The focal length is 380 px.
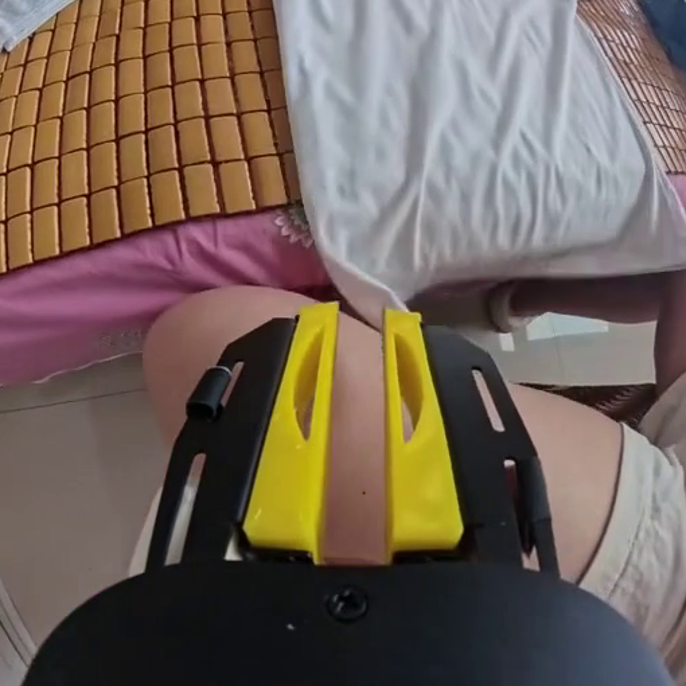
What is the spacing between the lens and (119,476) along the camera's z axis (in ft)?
2.146

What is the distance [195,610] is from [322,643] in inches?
0.78

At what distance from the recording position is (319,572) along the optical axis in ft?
0.178

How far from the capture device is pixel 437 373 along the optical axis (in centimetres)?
9.5

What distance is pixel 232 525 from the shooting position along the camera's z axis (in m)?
0.065

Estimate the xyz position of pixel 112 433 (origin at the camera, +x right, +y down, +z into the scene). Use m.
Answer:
(-0.449, 0.183, 0.654)

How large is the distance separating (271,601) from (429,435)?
1.85 inches

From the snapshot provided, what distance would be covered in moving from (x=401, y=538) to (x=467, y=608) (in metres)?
0.018

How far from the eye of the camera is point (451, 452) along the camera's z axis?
77mm

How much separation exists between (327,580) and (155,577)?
0.093 feet

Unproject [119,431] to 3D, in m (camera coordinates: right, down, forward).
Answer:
(-0.434, 0.177, 0.657)

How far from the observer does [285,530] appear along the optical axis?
0.065 m

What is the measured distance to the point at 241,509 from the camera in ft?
0.223

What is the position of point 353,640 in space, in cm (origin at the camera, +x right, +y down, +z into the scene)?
(0.1, 4.3, 4.6)

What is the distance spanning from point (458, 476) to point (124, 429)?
29.66 inches

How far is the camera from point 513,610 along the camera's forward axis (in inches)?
1.84

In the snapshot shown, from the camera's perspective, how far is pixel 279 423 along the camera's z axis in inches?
3.32
